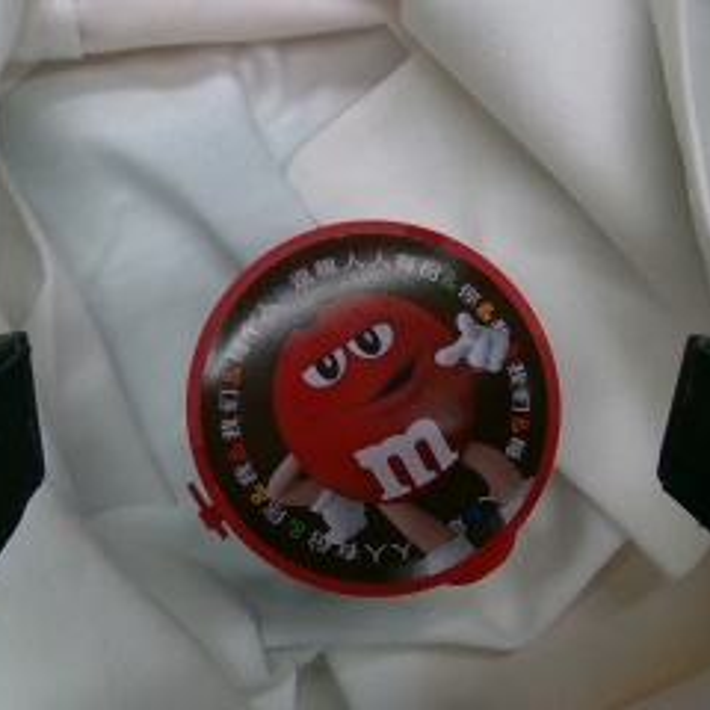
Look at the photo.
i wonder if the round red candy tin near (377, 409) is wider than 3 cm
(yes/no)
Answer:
yes
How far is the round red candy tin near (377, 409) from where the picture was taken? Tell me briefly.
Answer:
The round red candy tin near (377, 409) sits about 10.7 cm away.
